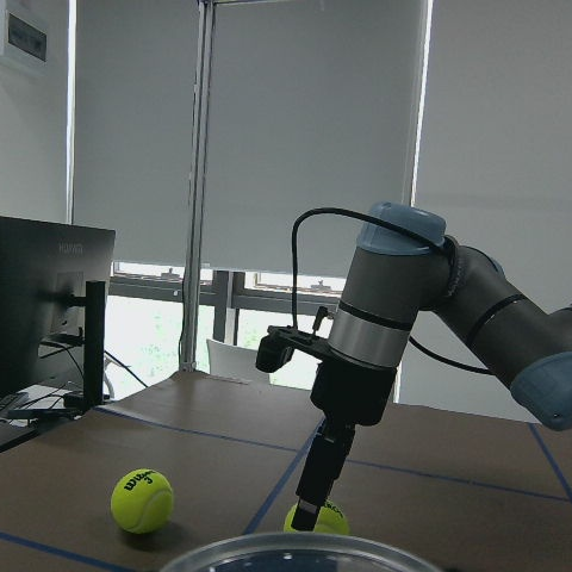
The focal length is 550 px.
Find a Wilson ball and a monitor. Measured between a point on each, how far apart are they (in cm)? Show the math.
Wilson ball: pixel (142, 495), depth ≈ 59.4 cm
Monitor: pixel (38, 265), depth ≈ 102.5 cm
Gap in the image plane ≈ 38.7 cm
Depth gap = 102.5 - 59.4 = 43.1 cm
Straight-line distance = √(gap in the image plane² + depth gap²) = √(38.7² + 43.1²) = 57.9 cm
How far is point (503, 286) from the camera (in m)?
0.566
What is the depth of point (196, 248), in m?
1.345
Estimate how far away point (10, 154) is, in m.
2.485
